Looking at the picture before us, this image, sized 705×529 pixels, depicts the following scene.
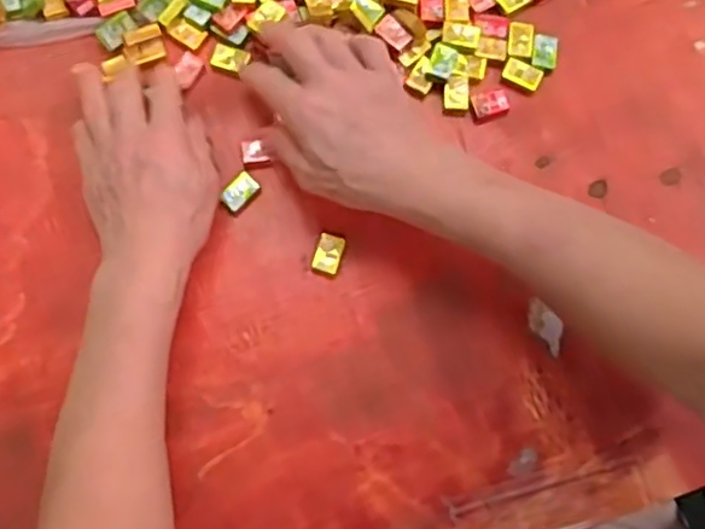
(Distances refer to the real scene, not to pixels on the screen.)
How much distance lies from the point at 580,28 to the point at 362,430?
1.056 feet

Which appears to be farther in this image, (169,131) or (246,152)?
(246,152)

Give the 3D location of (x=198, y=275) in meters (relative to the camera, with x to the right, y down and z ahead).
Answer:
(-0.102, 0.007, 0.462)

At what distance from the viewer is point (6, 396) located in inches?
17.31

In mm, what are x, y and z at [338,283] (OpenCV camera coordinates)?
(-10, 12, 466)

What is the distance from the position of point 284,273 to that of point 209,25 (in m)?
0.18

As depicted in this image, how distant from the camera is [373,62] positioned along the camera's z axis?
44.1 centimetres

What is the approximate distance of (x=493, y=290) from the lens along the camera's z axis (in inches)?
18.18

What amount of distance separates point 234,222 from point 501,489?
241mm

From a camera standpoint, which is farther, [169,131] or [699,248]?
[699,248]

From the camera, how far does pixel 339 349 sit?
458 millimetres

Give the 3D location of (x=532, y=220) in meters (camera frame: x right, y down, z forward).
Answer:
(0.098, -0.024, 0.390)

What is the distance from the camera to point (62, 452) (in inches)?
14.21

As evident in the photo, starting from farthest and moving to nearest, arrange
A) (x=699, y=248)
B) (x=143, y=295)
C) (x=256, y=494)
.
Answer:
(x=699, y=248) > (x=256, y=494) > (x=143, y=295)

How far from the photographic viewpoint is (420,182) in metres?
0.40

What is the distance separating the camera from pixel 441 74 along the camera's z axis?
48.8 cm

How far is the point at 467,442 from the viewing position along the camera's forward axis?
450mm

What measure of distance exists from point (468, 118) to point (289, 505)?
28.3 cm

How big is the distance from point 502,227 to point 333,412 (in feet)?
0.52

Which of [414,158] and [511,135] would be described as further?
[511,135]

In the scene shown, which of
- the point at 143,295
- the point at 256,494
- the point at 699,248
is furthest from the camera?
the point at 699,248

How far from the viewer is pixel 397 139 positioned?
16.16 inches

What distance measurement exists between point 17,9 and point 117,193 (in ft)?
0.58
